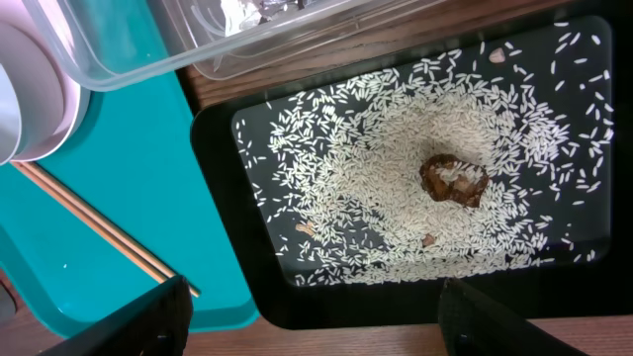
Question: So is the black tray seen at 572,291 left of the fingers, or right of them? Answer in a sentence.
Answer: Relative to my fingers, the black tray seen at 572,291 is on my right.

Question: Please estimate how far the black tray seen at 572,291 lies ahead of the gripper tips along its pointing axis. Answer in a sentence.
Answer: The approach-axis offset between the TCP and the black tray seen at 572,291 is 0.099 meters.

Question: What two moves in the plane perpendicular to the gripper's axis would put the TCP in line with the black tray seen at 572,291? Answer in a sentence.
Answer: The alignment correction needed for the black tray seen at 572,291 in the gripper frame is 0.181 meters to the right and 0.095 meters down.

